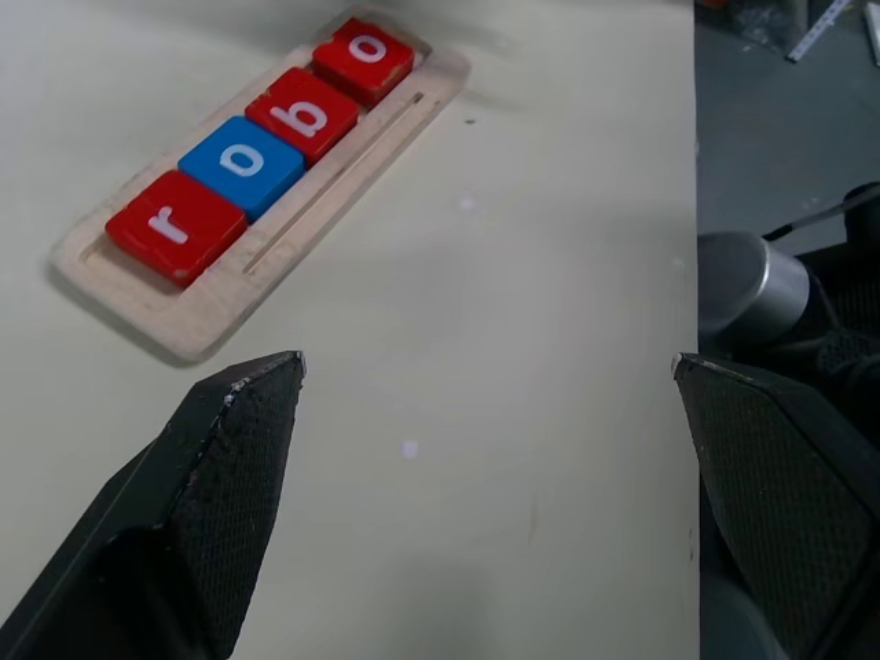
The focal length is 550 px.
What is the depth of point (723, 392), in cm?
8.6
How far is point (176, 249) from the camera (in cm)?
16.4
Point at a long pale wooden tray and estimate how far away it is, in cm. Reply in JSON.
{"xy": [187, 319], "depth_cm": 16.2}
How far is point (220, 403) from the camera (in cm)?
7.2
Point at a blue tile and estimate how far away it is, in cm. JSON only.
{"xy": [239, 161], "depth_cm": 18.2}
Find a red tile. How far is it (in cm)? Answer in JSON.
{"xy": [179, 226], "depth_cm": 16.8}
